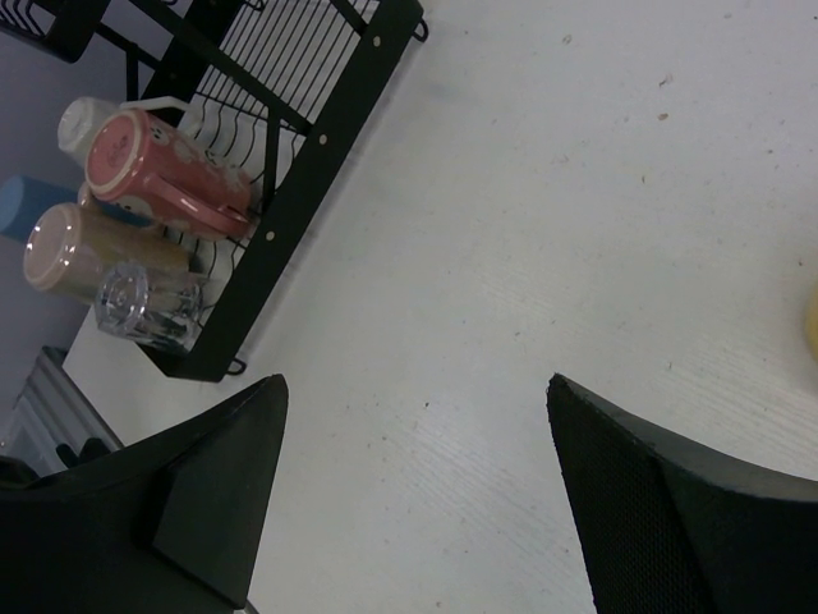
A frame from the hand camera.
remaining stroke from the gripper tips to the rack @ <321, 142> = 12.0 in
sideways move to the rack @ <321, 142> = left by 3.2 in
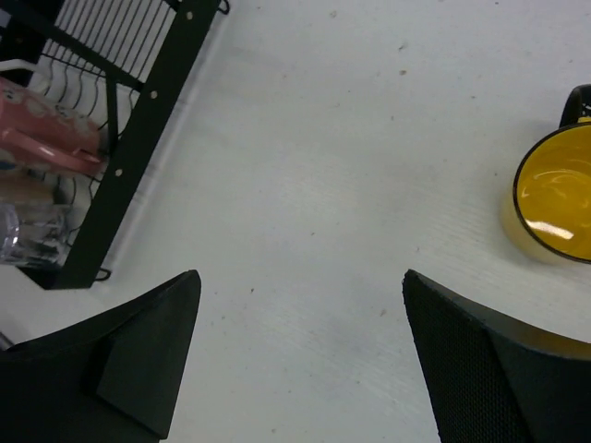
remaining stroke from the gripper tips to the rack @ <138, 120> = 10.1 in
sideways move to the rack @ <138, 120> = left by 7.0 in
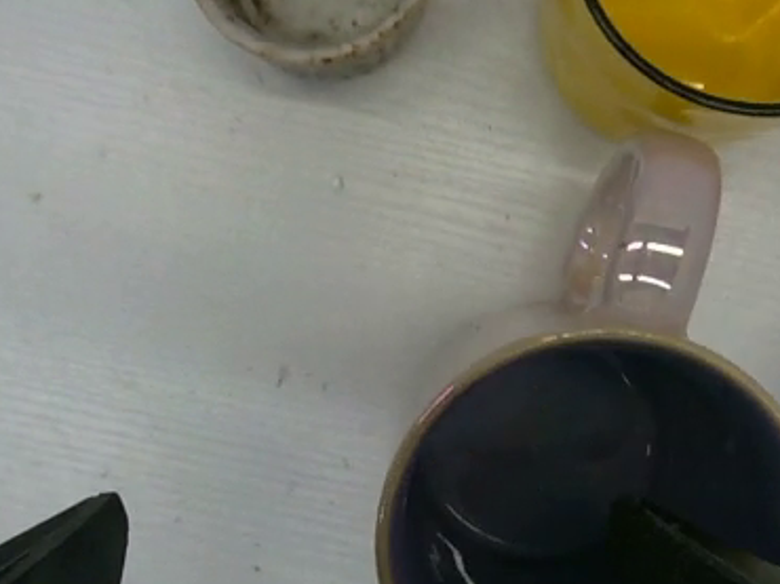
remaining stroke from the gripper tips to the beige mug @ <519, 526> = 2.2 in
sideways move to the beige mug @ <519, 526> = right by 2.0 in
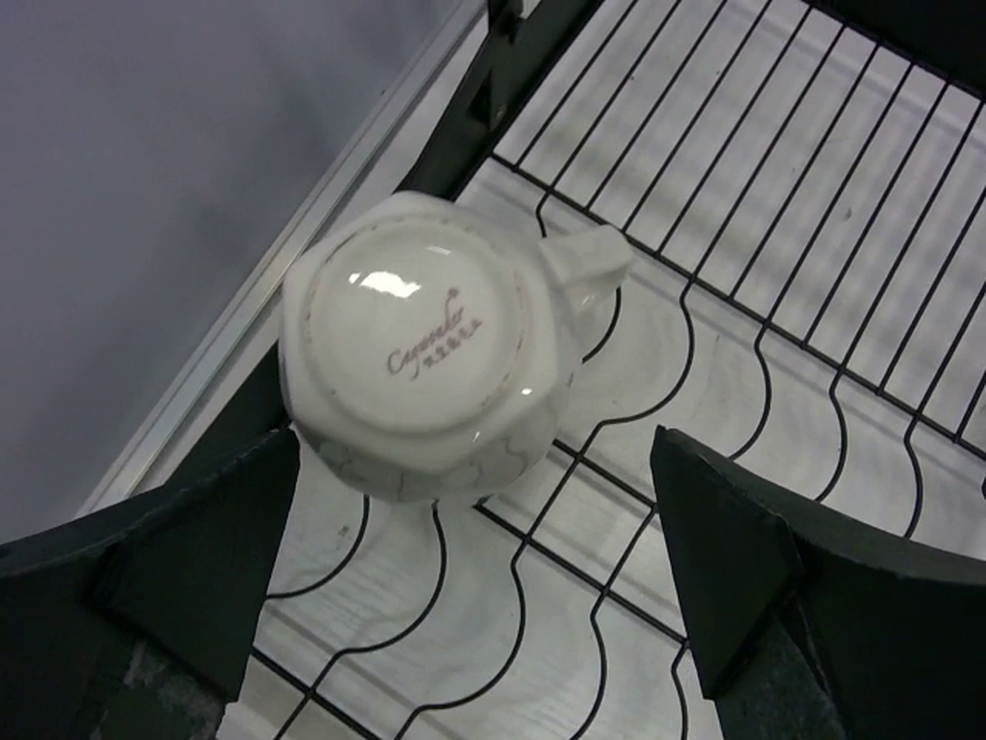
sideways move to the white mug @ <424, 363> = left by 0.3 in
